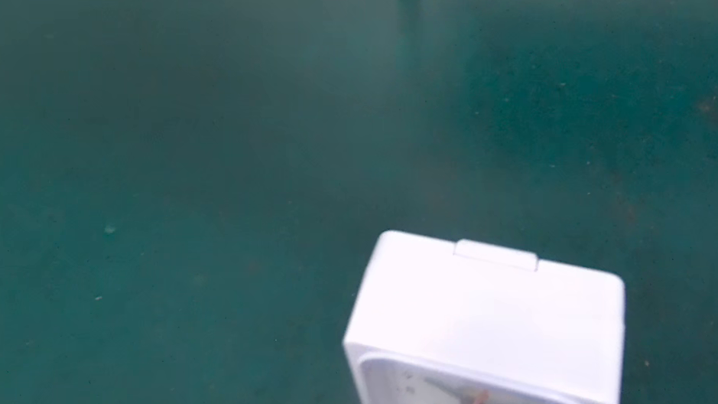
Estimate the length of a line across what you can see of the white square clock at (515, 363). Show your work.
True size ≈ 6.0 cm
Edge pixels: (349, 321), (620, 390)
Size in the image = √((620 - 349)² + (390 - 321)²) = 280 px
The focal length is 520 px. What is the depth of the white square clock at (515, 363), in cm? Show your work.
Depth = focal length × true size / size in the image = 520 × 6.0 / 280 = 11.1 cm
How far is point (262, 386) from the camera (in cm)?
17.8
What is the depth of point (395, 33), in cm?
25.9
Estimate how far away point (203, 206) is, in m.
0.217
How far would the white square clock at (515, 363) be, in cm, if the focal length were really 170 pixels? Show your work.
Depth = focal length × true size / size in the image = 170 × 6.0 / 280 = 3.6 cm
